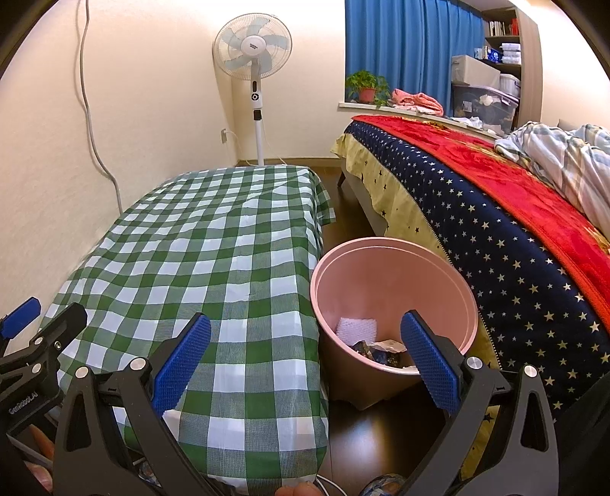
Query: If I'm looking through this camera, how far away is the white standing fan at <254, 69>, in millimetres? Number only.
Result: 1033
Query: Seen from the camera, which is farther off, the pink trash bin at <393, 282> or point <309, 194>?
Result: point <309, 194>
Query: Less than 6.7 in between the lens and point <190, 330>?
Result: Yes.
